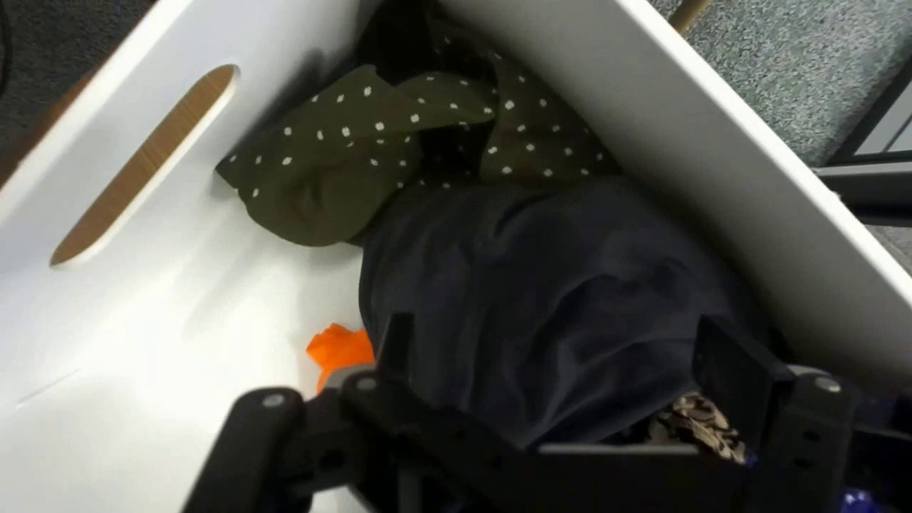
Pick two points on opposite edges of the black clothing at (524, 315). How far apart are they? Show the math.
True size ≈ 18.2 cm
Edges: (365, 325), (753, 301)
Size in pixels = √((753 - 365)² + (325 - 301)²) = 389 px
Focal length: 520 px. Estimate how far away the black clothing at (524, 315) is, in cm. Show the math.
Distance = focal length × true size / size in pixels = 520 × 18.2 / 389 = 24.3 cm
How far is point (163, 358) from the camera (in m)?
0.309
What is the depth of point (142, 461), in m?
0.266
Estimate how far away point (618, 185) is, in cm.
21.7
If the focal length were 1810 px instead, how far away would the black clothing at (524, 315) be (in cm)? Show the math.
Distance = focal length × true size / size in pixels = 1810 × 18.2 / 389 = 84.7 cm
